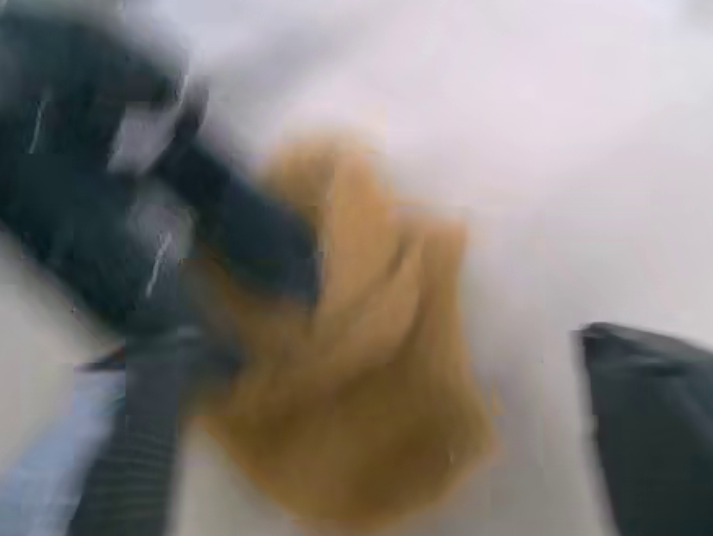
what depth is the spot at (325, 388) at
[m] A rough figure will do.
Approximately 0.16 metres.
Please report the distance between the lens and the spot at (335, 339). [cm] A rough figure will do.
Approximately 16 centimetres.
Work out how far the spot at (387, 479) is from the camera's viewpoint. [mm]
I'd say 149 millimetres.
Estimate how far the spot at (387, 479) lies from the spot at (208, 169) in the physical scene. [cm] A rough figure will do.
About 9 centimetres.
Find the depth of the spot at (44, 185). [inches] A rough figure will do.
Around 5 inches.
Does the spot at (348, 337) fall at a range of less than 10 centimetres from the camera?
no
